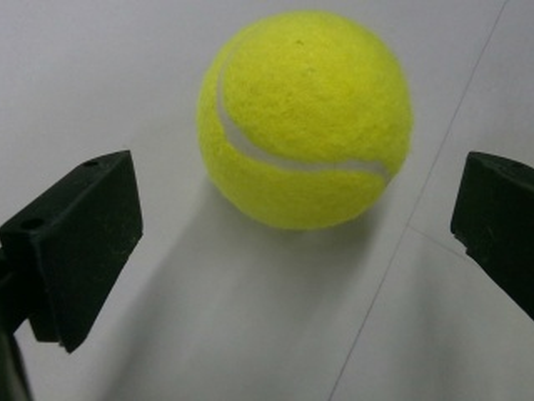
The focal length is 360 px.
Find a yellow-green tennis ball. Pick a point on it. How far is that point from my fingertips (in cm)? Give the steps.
Where the fingertips would meet: at (289, 184), depth ≈ 10.8 cm
Yellow-green tennis ball: at (304, 104), depth ≈ 8.5 cm
Forward = object depth - fingertip depth = 8.5 - 10.8 = -2.3 cm
Right of the fingertips ≈ 0.3 cm
Down from the fingertips ≈ -1.8 cm
Distance = sqrt(forward^2 + right^2 + down^2) = sqrt((-2.3)^2 + 0.3^2 + (-1.8)^2) = 2.9 cm
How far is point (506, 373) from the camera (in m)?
0.123
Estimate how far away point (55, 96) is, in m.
0.148
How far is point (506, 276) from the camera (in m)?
0.061
